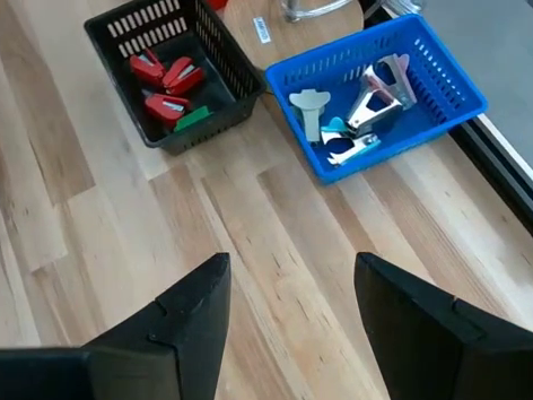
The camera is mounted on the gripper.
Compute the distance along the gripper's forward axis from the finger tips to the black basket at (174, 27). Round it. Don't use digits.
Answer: thirteen inches
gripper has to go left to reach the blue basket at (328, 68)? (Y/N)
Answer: N
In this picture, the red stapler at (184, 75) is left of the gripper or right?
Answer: left
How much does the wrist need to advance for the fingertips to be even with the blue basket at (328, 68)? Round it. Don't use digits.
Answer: ten inches
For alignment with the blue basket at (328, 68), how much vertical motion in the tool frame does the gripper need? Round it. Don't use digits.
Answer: up by two inches
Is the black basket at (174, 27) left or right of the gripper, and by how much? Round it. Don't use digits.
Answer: left by four inches
